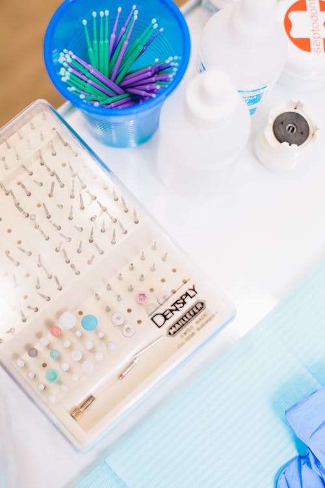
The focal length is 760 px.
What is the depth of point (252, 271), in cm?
45.9
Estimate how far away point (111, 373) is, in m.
0.423
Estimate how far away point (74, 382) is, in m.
0.422
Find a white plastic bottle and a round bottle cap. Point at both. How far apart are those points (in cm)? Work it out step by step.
White plastic bottle: at (201, 134), depth ≈ 39.2 cm
Round bottle cap: at (210, 99), depth ≈ 37.3 cm
Difference in the image plane ≈ 1.5 cm
Depth difference = 39.2 − 37.3 = 1.9 cm
Straight-line distance = √(difference in the image plane² + depth difference²) = √(1.5² + 1.9²) = 2.4 cm
